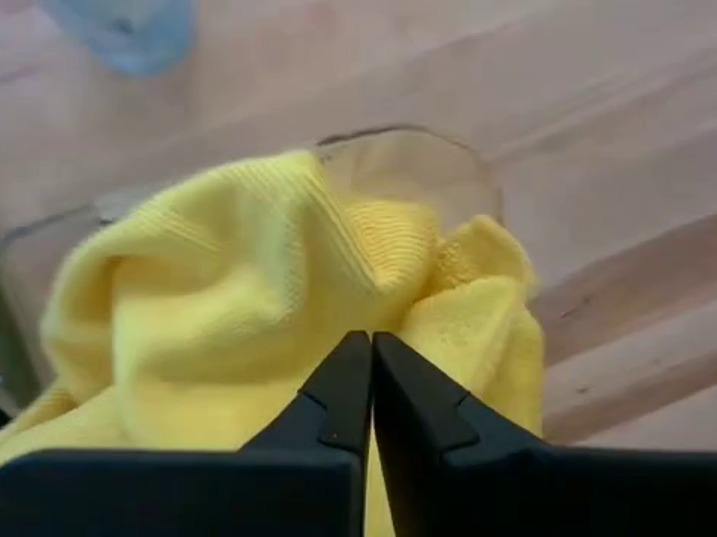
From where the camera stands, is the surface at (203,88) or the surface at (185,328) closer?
surface at (185,328)
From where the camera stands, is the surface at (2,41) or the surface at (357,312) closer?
surface at (357,312)
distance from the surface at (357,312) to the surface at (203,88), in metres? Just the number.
0.168
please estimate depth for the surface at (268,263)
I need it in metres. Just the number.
0.133
